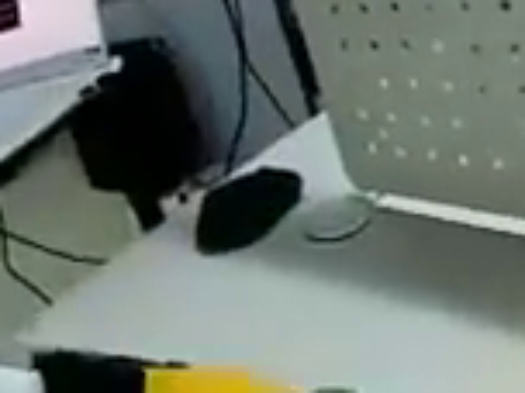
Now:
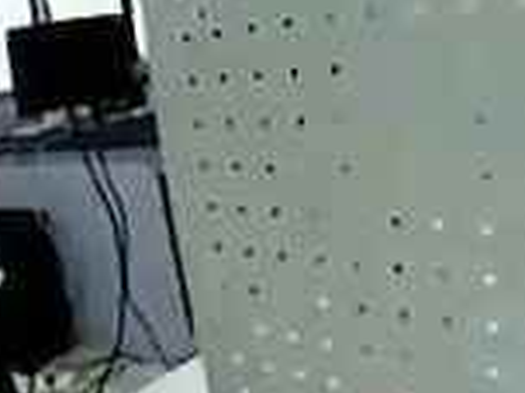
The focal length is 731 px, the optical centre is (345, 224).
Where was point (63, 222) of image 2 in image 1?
[180, 44]
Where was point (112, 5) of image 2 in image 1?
out of view
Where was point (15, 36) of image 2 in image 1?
out of view
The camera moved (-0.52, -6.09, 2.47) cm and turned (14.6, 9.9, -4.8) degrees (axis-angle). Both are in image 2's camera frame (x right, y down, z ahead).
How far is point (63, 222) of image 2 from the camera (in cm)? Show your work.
Same point in image 1: (180, 44)
Lens distortion: too large to triangulate
Depth ≈ 240.9 cm
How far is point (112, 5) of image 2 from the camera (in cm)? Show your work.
Same point in image 1: out of view, so can't triangulate
Depth ≈ 450.2 cm
